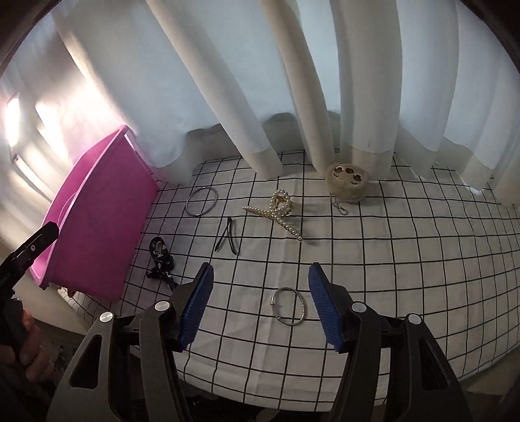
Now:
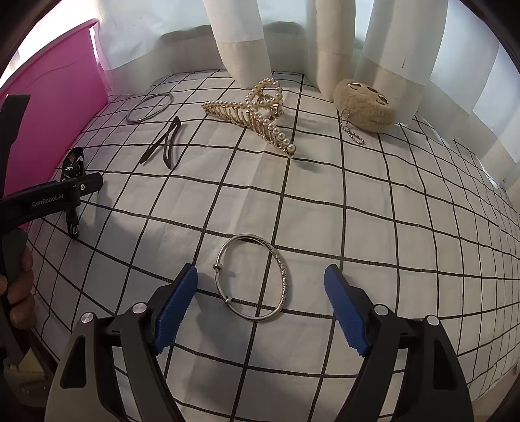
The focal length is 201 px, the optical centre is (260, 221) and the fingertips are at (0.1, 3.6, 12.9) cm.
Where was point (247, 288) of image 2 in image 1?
[287, 312]
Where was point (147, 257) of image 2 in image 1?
[236, 304]
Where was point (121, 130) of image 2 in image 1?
[186, 221]
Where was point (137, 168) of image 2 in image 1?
[213, 254]
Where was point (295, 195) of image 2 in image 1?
[306, 262]
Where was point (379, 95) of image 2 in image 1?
[354, 174]
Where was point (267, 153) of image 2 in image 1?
[288, 238]
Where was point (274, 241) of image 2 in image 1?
[297, 288]
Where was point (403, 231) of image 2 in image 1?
[370, 271]
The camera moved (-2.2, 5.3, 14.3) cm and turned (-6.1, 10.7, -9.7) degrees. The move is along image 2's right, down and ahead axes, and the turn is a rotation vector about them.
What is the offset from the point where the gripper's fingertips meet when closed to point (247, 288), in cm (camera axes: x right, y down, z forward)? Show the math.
Match in image 1: (287, 312)
Lens distortion: too large to triangulate
Depth by eye ≈ 11.7 cm
Right of the camera ≈ -0.8 cm
Down from the camera ≈ 4.1 cm
From the fingertips = (right, down, depth) - fingertips = (-0.8, 4.1, 11.7) - (0.1, 3.6, 12.9) = (-0.9, 0.5, -1.2) cm
Would closing now pinch that exact spot? yes
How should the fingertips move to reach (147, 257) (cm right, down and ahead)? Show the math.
Match in image 1: (236, 304)
Lens distortion: too large to triangulate
Depth by eye ≈ 12.4 cm
Right of the camera ≈ -8.0 cm
Down from the camera ≈ 2.5 cm
From the fingertips = (right, down, depth) - fingertips = (-8.0, 2.5, 12.4) - (0.1, 3.6, 12.9) = (-8.1, -1.1, -0.5) cm
Would closing now pinch that exact spot? no
